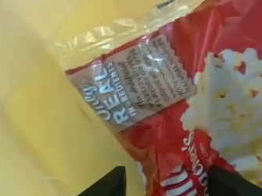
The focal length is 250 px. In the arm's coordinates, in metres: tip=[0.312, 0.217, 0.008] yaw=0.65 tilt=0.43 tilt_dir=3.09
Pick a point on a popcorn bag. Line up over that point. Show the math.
Popcorn bag: at (252, 146)
Spot straight below the gripper: (172, 179)
Offset right in the picture ≈ 0.031 m
Offset up in the picture ≈ 0.015 m
Picture right, in the arm's axes = (cos(yaw), sin(yaw)) = (cos(0.65), sin(0.65)) = (0.796, 0.605)
Picture up, in the arm's axes = (-sin(yaw), cos(yaw)) = (-0.605, 0.796)
Move = offset right × picture right + offset up × picture up = 0.031 × (0.796, 0.605) + 0.015 × (-0.605, 0.796) = (0.016, 0.031) m
Goal = tip + move = (0.312, 0.217) + (0.016, 0.031) = (0.328, 0.248) m
Length of the move = √(0.016² + 0.031²) = 0.035 m
Lined up before moving (within 0.02 m)? 0.035 ≥ 0.02, so no
